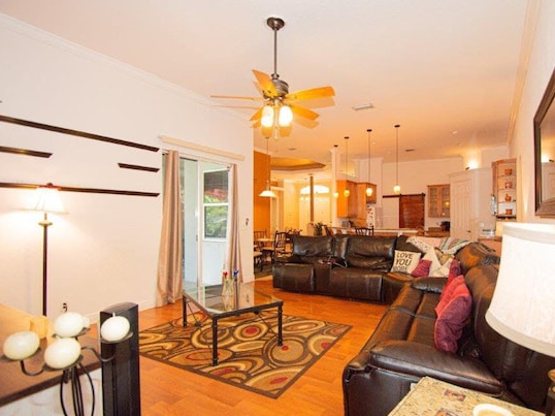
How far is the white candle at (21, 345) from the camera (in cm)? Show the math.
Opposite edges: (2, 346), (39, 346)
True span ≈ 9.3 cm
Span in pixels = 39 − 2 = 37 px
Focal length ≈ 310 px
Distance from the camera = focal length × true span ÷ span in pixels = 310 × 9.3 ÷ 37 = 77.9 cm
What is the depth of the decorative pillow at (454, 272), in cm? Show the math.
Opposite edges: (454, 258), (448, 284)
True span ≈ 26.8 cm
Span in pixels = √((454 − 448)² + (284 − 258)²) = 27 px
Distance from the camera = focal length × true span ÷ span in pixels = 310 × 26.8 ÷ 27 = 307.7 cm
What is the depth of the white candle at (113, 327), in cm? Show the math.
Opposite edges: (100, 328), (130, 328)
True span ≈ 8.7 cm
Span in pixels = 130 − 100 = 30 px
Distance from the camera = focal length × true span ÷ span in pixels = 310 × 8.7 ÷ 30 = 89.9 cm
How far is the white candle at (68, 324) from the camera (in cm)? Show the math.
Opposite edges: (53, 324), (86, 324)
True span ≈ 9.1 cm
Span in pixels = 86 − 53 = 33 px
Distance from the camera = focal length × true span ÷ span in pixels = 310 × 9.1 ÷ 33 = 85.5 cm
